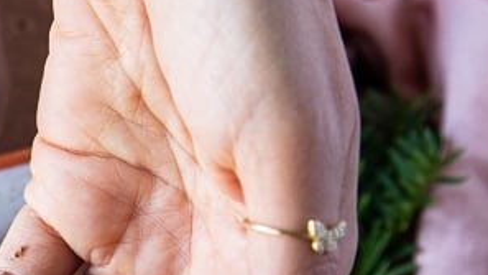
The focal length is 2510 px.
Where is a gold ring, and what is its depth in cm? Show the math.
Pixel: (308, 234)
Edge pixels: (242, 224), (340, 237)
Size in pixels = sqrt((340 - 242)^2 + (237 - 224)^2) = 99 px
Actual size: about 2.1 cm
Depth = focal length * actual size / size in pixels = 2510 * 2.1 / 99 = 53.2 cm
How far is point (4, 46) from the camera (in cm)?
69.6
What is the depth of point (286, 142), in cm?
53.5
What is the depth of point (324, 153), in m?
0.537
